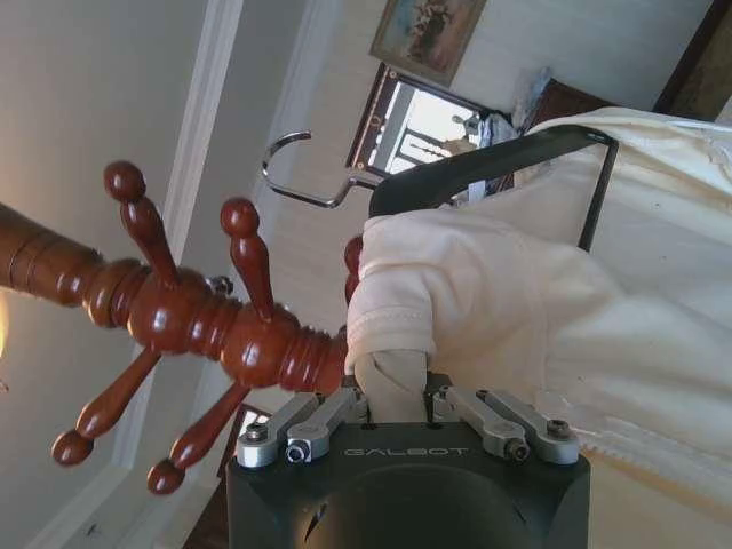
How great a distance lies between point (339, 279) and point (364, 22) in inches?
73.22

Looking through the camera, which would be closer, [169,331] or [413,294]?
[413,294]

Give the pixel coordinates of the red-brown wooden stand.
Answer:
[184, 315]

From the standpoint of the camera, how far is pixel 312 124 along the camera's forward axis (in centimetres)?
330.1

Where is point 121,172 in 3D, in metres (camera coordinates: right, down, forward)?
(-0.183, -0.080, 0.333)

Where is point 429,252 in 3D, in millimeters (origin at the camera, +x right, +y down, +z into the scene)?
(31, -14, 226)

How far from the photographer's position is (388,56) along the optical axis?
3095 mm

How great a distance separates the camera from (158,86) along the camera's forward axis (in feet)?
6.755

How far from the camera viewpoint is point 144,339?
416 mm

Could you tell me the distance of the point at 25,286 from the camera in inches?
16.56

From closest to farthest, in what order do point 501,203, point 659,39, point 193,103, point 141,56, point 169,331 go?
point 501,203 → point 169,331 → point 141,56 → point 193,103 → point 659,39

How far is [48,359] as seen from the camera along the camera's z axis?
2.078 m

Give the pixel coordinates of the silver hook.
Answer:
[302, 197]

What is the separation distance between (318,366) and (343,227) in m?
3.135

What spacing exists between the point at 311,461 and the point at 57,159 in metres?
1.977

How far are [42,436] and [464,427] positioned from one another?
2811mm

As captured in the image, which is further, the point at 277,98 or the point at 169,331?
the point at 277,98

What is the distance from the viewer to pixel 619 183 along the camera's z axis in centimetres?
36.3

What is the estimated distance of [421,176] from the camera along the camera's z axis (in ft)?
0.938

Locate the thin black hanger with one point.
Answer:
[492, 160]
